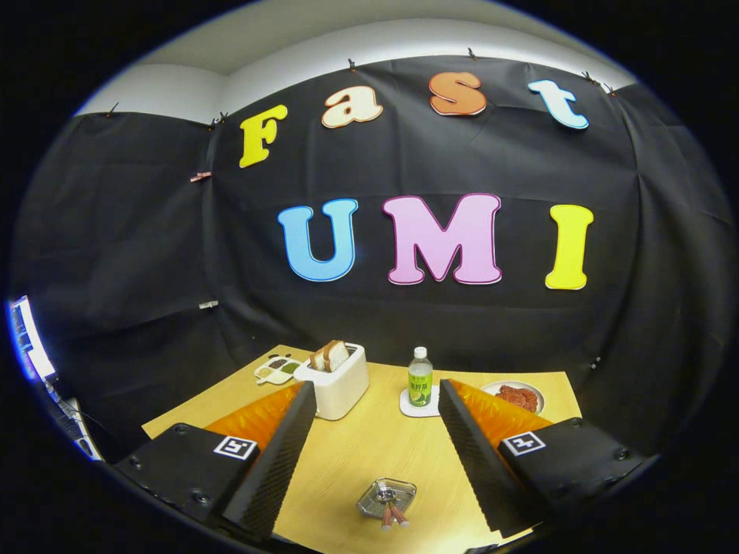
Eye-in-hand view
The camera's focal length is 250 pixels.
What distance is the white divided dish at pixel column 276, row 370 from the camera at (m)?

0.828

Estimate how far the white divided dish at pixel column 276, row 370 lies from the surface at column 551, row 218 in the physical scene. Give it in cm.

110.3

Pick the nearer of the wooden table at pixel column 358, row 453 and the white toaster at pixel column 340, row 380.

wooden table

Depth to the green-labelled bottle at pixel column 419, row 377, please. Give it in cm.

53.7

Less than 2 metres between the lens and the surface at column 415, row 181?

yes

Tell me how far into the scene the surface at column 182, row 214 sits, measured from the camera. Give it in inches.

38.8

